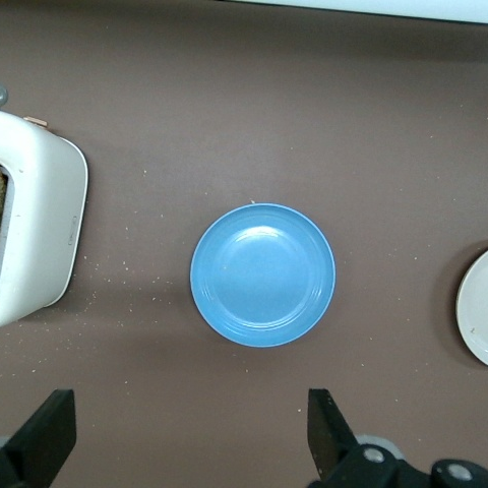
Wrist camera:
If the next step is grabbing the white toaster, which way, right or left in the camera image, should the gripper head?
left
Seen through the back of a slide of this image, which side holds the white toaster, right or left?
right
